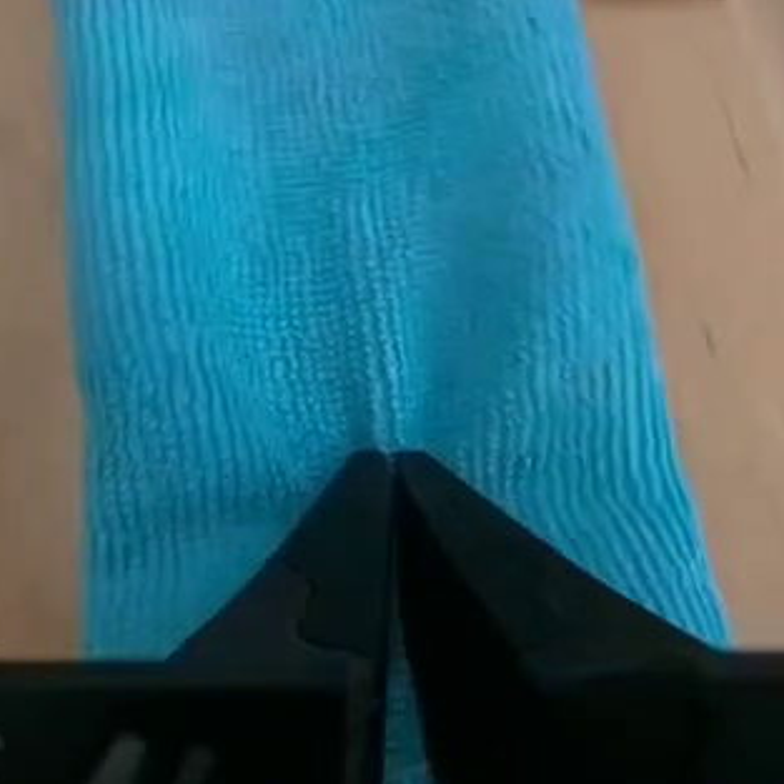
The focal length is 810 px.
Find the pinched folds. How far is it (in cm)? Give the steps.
Position in the image: (344, 224)
Endpoints: (73, 287), (641, 259)
Size in the image = sqrt((641 - 73)^2 + (287 - 259)^2) = 569 px
Physical size ≈ 7.6 cm
Distance = focal length * physical size / size in the image = 810 * 7.6 / 569 = 10.8 cm
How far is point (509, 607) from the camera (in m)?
0.065
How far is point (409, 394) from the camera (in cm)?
10.5
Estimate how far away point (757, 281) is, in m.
0.120
